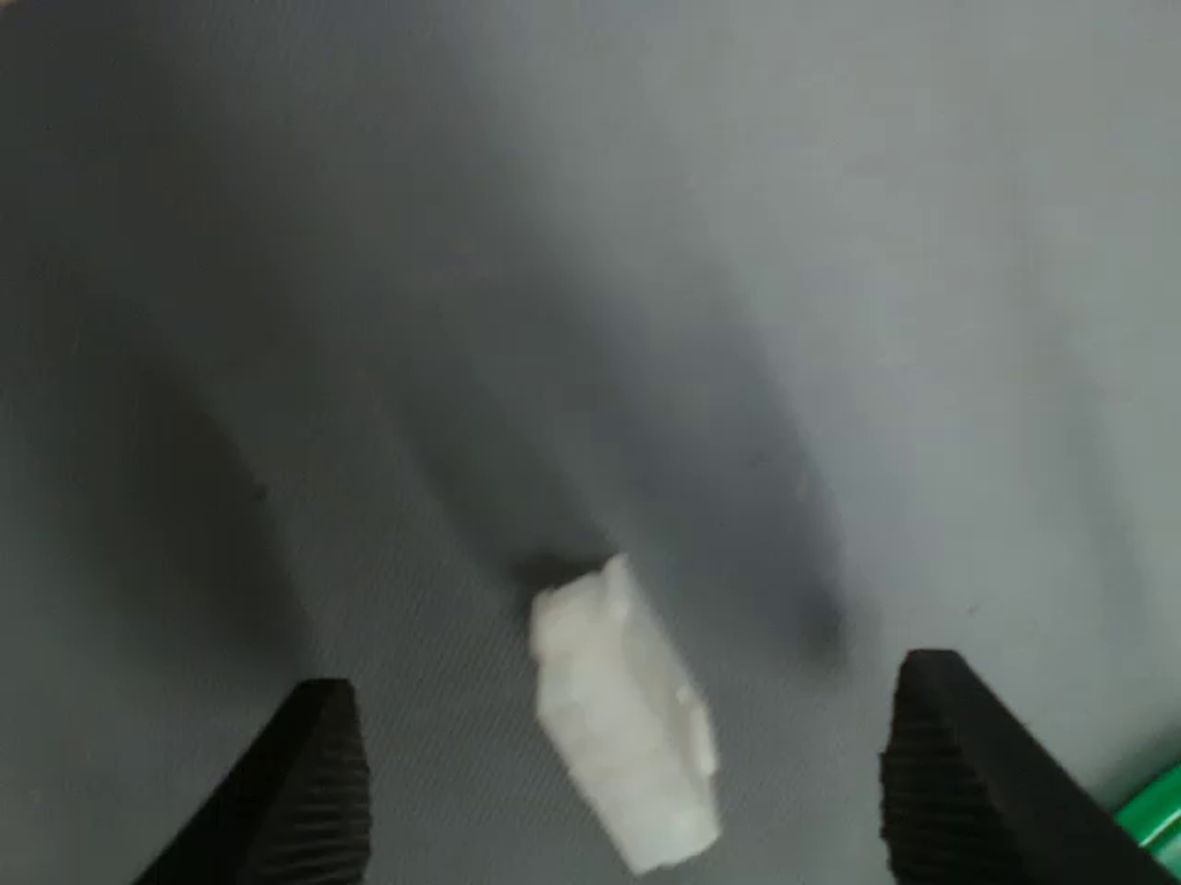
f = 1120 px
If a caption for this image read 'the green lid is on the left, the white terminal is on the right', would the caption contain an error?
Answer: yes
If I drag the green lid straight away from the white terminal, which way does it move in the image, right or left?
Answer: right
